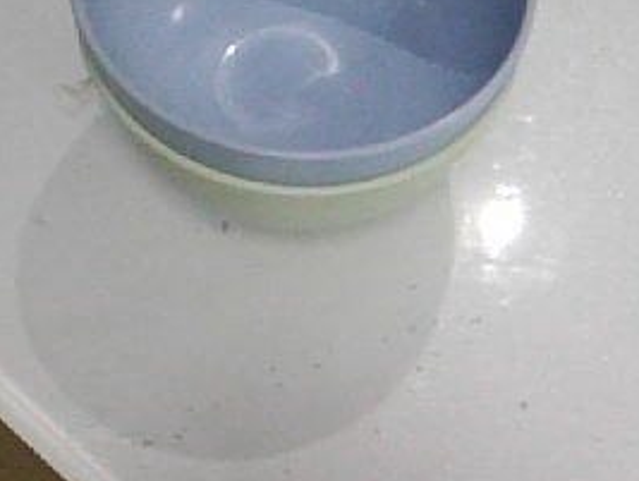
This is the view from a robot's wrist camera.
Now find how far the spot at (312, 254) is from the spot at (295, 259). Report lengths in millimeters.
Answer:
Approximately 6 millimeters
What is the distance between the camera and the spot at (295, 259)? Report lengths in millimeters.
Answer:
Approximately 385 millimeters
What's the distance from my viewpoint to the spot at (247, 329)? Report lengths in millimeters.
Answer:
Approximately 371 millimeters
Tell me the distance from the viewpoint to the spot at (503, 27). Report lengths in millimeters.
Answer:
Approximately 362 millimeters
What distance separates the spot at (532, 247) from the spot at (247, 329)? Report lengths in millimeters.
Answer:
Approximately 99 millimeters
Report the depth value at the spot at (233, 135). Report lengths in millimeters.
Answer:
Approximately 403 millimeters
I want to know how far the spot at (226, 123) is from the spot at (233, 135). Report lengths in millimeters.
Answer:
Approximately 7 millimeters
Depth of the spot at (532, 247) from the viewer? Report lengths in millimeters.
Answer:
Approximately 391 millimeters
